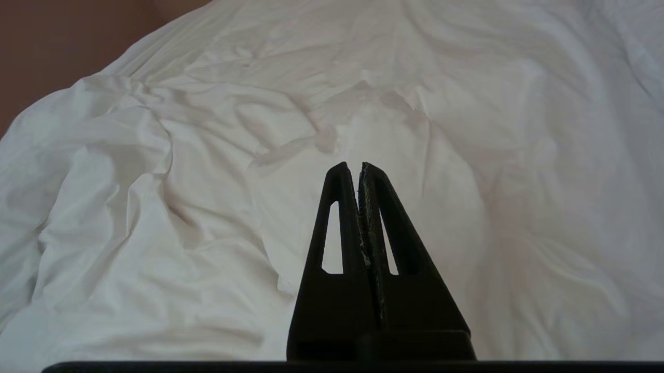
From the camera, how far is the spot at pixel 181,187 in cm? 66.7 cm.
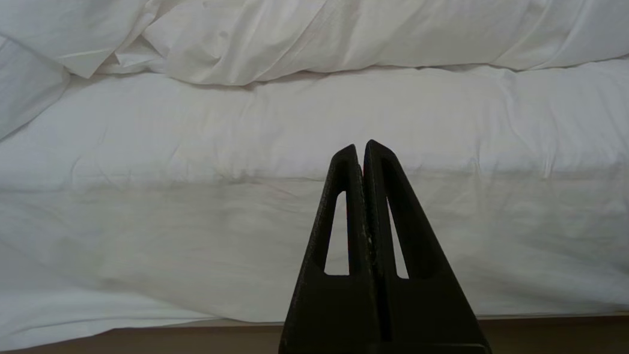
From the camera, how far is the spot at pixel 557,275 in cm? 44.3 cm.
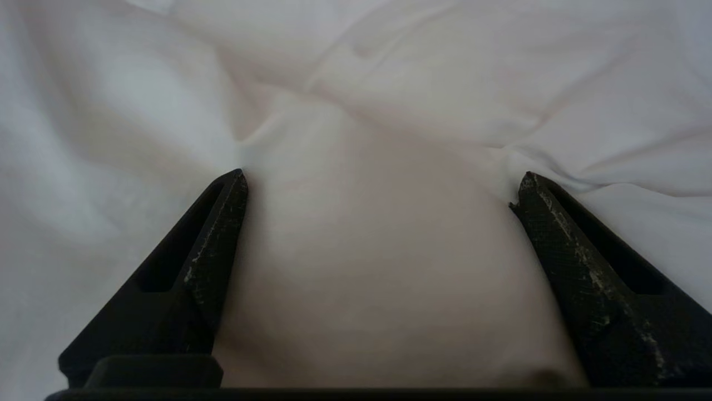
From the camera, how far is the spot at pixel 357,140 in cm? 15.2 cm.
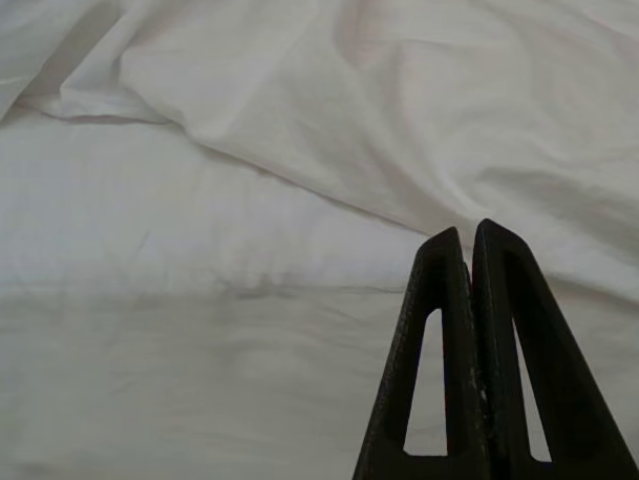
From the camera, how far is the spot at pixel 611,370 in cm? 40.0 cm.
